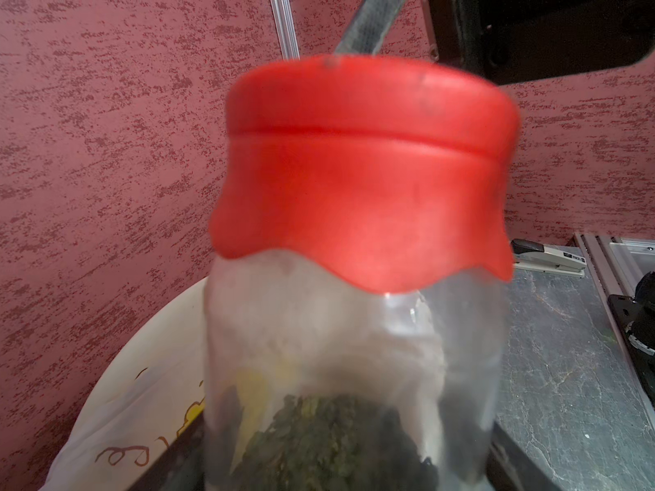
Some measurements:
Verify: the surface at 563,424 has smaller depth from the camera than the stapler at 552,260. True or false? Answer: True
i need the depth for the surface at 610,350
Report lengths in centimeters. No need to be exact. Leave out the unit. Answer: 45
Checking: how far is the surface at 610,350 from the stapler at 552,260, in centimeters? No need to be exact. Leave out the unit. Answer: 20
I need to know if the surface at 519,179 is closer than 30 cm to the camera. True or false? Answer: False
